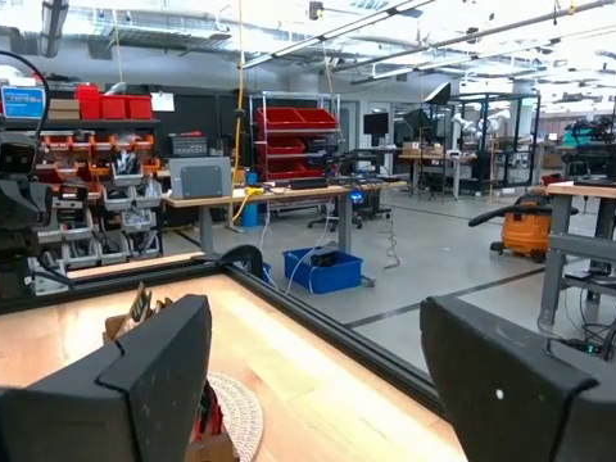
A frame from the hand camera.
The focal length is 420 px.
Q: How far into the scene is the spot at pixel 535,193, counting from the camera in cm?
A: 364
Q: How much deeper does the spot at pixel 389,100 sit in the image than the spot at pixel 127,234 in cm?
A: 348
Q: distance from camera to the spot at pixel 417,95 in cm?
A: 573
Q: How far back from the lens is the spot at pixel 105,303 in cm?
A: 66
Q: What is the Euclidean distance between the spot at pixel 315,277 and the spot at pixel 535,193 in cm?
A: 213
